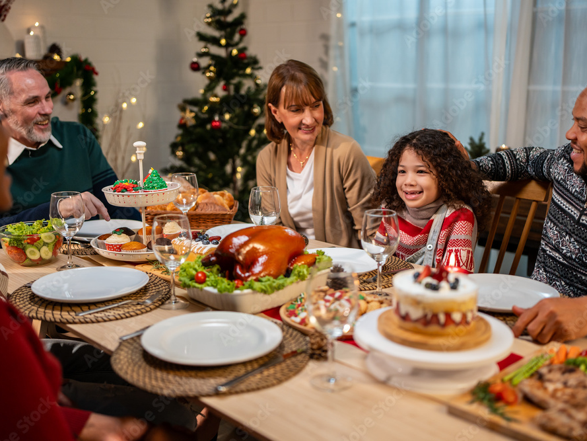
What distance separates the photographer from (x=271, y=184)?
2.76 m

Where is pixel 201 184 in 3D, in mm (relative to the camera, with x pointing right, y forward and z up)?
(-739, 4456, 285)

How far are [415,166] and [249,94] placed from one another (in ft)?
8.26

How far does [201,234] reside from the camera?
1.88 meters

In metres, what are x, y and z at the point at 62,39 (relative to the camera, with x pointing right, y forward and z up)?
(-1.74, 4.20, 1.37)

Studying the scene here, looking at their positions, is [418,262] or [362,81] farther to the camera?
[362,81]

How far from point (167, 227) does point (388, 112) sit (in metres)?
3.43

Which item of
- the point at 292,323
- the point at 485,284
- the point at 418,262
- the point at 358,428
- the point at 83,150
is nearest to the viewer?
the point at 358,428

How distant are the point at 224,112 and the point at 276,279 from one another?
3.19 metres

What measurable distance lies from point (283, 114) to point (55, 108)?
94.3 inches

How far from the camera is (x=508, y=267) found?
152 inches

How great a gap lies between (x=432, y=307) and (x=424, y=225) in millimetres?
1197

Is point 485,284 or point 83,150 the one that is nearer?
point 485,284

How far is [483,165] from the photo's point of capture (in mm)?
2108

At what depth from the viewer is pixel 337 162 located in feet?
8.47

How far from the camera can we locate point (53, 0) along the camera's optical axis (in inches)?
162

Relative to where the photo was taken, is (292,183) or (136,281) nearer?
(136,281)

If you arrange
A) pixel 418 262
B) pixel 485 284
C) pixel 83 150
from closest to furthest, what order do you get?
pixel 485 284
pixel 418 262
pixel 83 150

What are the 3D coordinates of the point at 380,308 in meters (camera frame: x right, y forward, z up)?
(0.20, 1.28, -0.20)

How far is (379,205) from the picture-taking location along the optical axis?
2356mm

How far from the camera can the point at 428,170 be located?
2050 mm

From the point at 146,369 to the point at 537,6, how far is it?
345 centimetres

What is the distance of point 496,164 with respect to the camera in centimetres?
210
